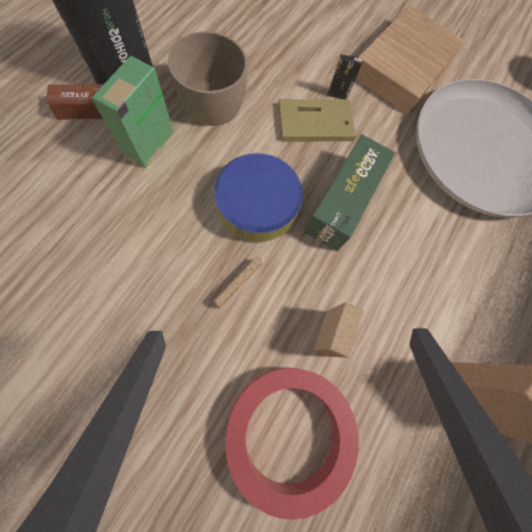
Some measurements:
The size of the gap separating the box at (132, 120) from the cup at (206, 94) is 2.0 cm.
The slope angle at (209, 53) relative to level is 85 degrees.
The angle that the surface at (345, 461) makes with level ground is 0 degrees.
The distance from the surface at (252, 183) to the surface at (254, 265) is 7.7 cm.
